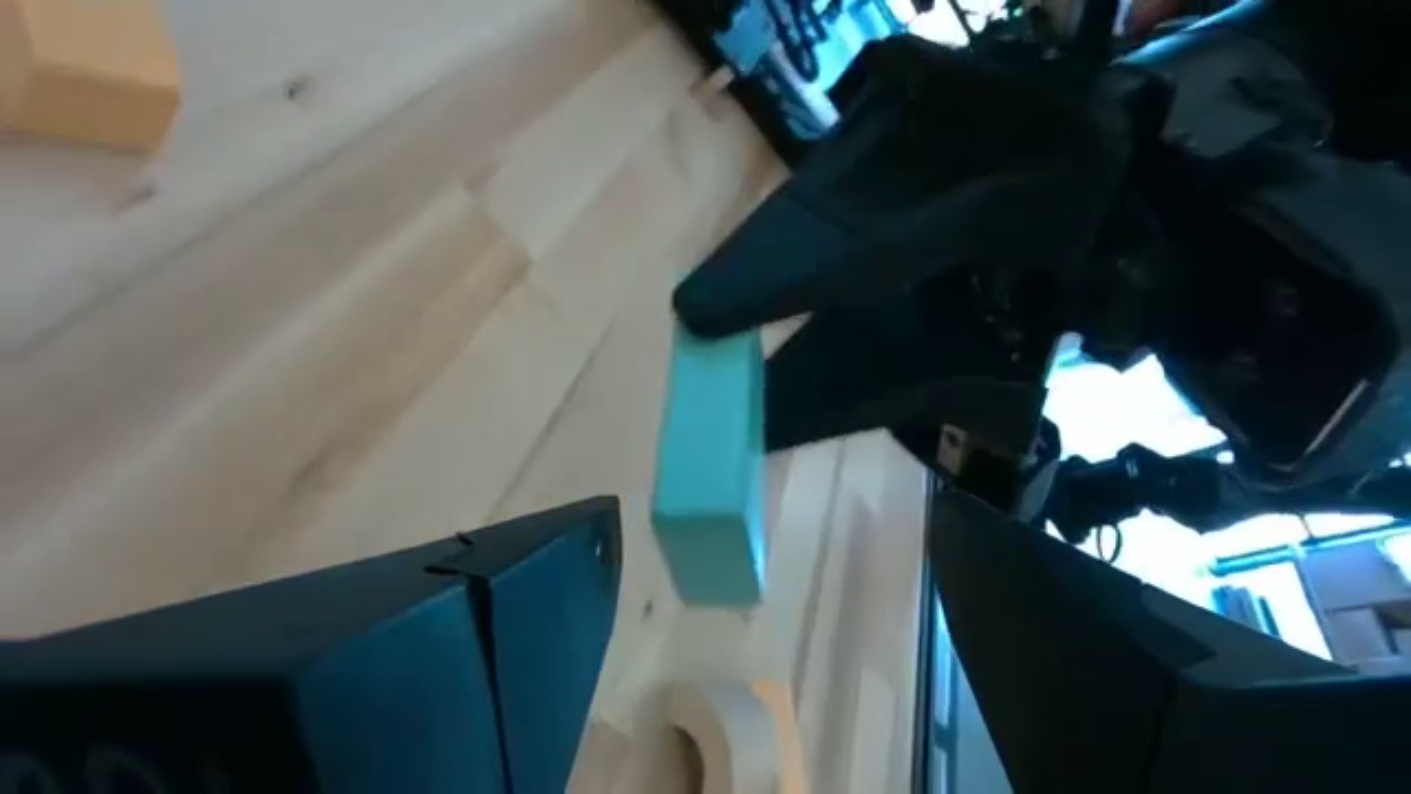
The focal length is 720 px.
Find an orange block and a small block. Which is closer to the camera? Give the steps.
Orange block: at (91, 69), depth ~ 17.8 cm
Small block: at (708, 497), depth ~ 11.4 cm
Depths: 11.4 < 17.8
Answer: small block
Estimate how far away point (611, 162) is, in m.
0.39
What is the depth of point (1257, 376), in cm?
14.8
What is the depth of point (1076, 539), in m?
0.75
